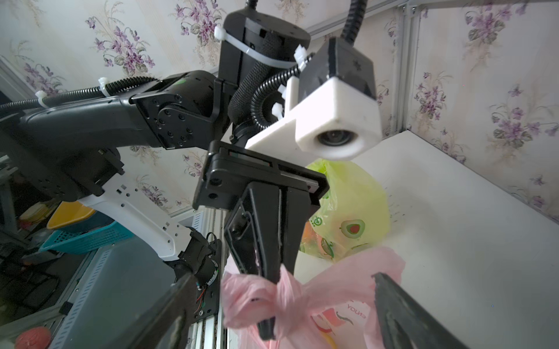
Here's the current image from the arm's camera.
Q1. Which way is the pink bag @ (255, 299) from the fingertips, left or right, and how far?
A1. left: 1.3cm

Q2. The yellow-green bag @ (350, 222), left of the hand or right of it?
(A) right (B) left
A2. A

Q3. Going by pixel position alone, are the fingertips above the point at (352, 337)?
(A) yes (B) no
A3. A

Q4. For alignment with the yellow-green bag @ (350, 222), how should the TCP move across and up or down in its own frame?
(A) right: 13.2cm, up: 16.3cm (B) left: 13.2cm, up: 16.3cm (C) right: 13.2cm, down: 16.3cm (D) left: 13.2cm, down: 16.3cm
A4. C

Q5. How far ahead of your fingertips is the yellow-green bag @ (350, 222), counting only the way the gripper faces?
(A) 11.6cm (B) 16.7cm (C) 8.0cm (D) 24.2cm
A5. D

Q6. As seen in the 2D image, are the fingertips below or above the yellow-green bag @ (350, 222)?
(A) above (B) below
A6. B

